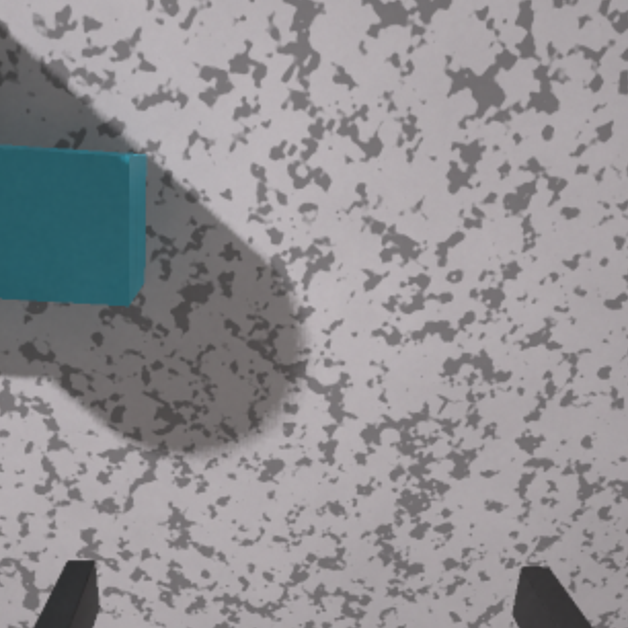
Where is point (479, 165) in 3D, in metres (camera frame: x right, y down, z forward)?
(0.056, -0.051, 0.200)

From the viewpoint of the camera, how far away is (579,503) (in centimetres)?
24.9

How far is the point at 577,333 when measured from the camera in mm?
224

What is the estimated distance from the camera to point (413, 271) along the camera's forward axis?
0.682ft

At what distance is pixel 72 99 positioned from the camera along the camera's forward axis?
0.572 ft

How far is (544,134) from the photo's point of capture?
200mm

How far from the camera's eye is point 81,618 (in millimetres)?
123

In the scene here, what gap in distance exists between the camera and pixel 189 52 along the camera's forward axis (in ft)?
0.58

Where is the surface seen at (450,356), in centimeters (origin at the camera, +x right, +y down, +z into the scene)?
(5.1, 1.6, 22.0)

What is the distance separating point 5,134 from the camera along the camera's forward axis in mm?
174

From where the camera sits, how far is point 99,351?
0.20m
